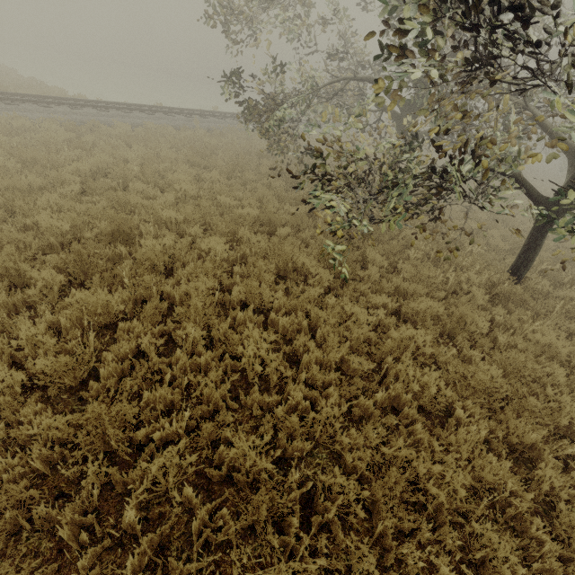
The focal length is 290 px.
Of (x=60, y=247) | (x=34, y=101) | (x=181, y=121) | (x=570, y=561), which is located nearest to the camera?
(x=570, y=561)

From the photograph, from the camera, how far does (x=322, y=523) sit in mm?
2879

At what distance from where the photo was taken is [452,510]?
314cm

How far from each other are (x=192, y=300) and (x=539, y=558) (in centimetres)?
510

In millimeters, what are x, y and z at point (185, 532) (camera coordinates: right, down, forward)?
(-974, 2338, 2746)

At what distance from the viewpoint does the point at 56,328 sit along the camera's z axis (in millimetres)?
4371

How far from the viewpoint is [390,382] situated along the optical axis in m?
4.25

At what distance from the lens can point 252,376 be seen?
423 centimetres

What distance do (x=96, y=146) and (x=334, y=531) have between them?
1414 cm

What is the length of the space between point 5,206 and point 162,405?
678 centimetres

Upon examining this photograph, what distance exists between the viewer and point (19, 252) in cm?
483

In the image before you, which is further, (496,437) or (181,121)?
(181,121)

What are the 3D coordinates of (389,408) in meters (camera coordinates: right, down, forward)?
(1.48, 1.75, 4.17)

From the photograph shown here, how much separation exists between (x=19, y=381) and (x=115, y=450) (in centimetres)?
138

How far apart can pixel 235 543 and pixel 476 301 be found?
6.43 meters

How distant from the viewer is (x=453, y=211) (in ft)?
38.0

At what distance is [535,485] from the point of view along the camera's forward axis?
352cm

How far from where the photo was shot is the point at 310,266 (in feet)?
21.2

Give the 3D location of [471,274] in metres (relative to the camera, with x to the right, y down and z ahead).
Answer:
(4.42, -0.31, 6.91)

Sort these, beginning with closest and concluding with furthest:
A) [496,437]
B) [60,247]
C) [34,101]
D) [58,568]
[58,568], [496,437], [60,247], [34,101]

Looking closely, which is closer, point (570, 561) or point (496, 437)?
point (570, 561)

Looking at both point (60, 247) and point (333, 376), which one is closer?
point (333, 376)

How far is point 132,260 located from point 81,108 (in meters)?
14.1
